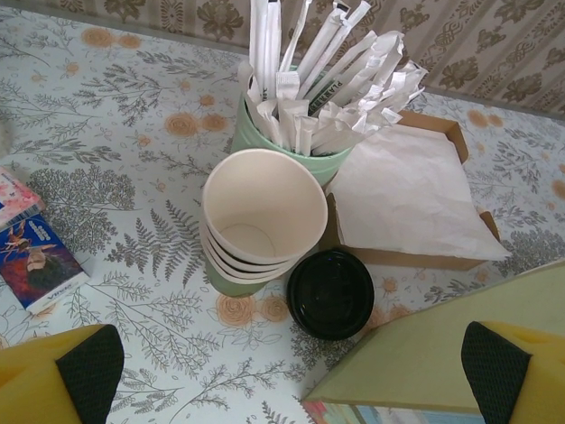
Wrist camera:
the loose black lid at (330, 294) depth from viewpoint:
369 mm
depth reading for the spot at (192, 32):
546 mm
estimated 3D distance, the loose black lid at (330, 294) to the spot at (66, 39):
473 mm
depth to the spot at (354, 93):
268 mm
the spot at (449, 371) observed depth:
182 mm
